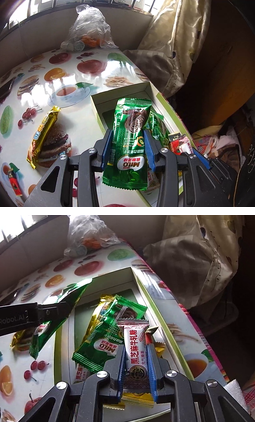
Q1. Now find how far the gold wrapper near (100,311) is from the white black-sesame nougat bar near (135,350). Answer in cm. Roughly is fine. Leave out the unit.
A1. 10

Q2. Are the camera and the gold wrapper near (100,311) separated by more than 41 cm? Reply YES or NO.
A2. NO

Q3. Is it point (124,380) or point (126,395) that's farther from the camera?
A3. point (126,395)

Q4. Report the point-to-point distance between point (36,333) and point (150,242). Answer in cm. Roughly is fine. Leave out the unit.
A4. 66

